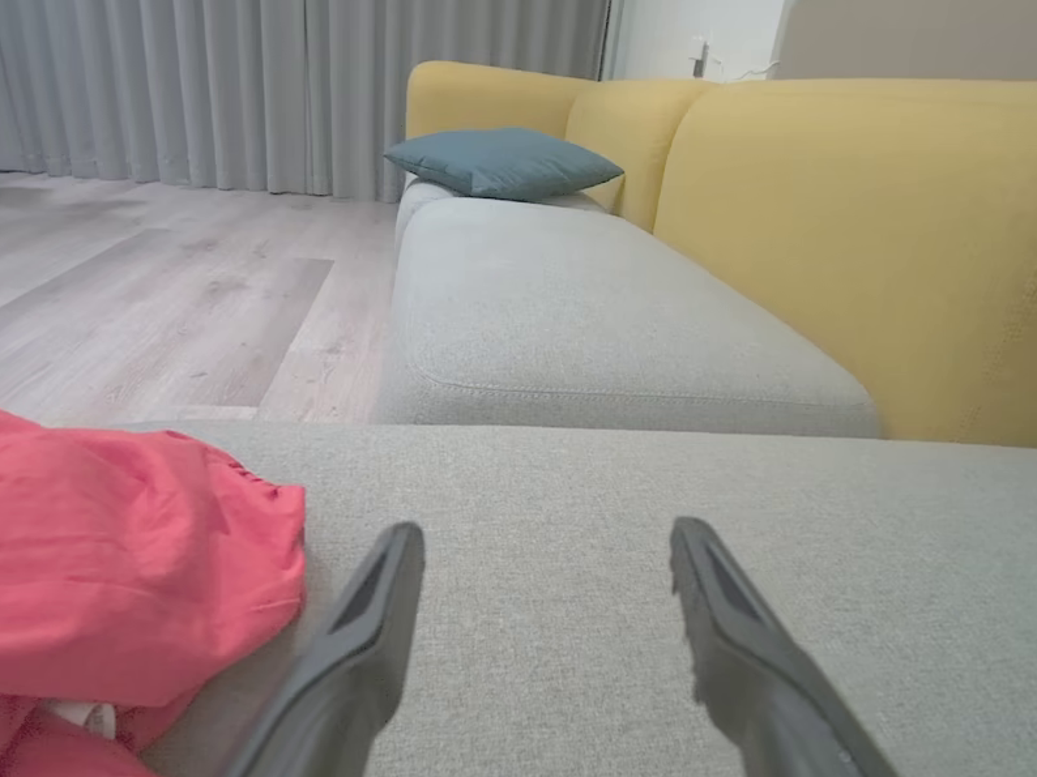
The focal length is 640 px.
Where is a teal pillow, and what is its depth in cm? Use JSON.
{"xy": [510, 161], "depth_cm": 158.8}
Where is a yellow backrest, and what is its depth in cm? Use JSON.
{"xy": [1003, 233], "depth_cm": 62.4}
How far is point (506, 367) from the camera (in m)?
0.641
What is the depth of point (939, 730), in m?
0.253
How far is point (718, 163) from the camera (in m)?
1.258
